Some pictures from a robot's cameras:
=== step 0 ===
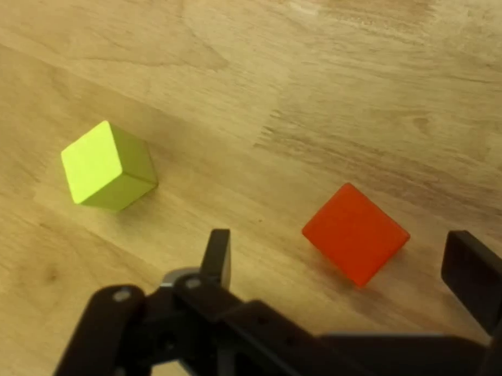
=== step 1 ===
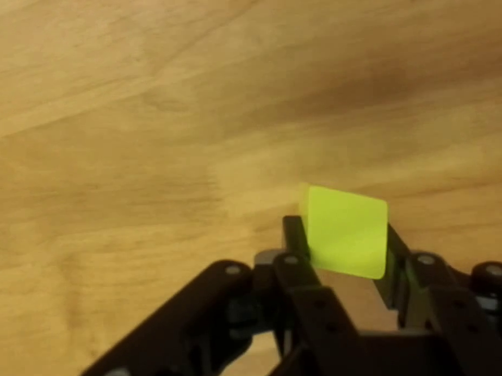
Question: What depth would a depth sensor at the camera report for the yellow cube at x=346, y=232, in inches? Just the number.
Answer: 5.7

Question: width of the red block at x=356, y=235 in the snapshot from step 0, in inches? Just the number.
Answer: 1.3

